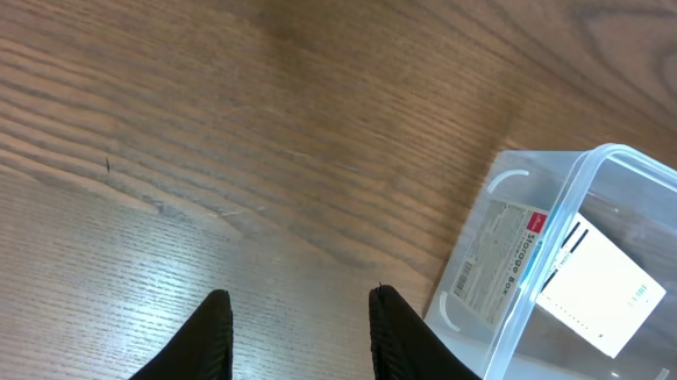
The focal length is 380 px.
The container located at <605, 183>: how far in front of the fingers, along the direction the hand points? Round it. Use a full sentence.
Projected onto the approach axis, the distance from the fingertips to the container located at <605, 183> comes to 0.22 m.
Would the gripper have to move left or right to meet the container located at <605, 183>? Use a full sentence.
To grasp the container located at <605, 183>, the jaws have to slide right.
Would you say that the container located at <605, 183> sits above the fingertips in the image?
Yes.
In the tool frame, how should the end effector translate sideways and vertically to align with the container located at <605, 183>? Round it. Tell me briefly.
Move 0.25 m right and 0.08 m down.
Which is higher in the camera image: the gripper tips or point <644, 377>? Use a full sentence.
The gripper tips are higher in the camera image.
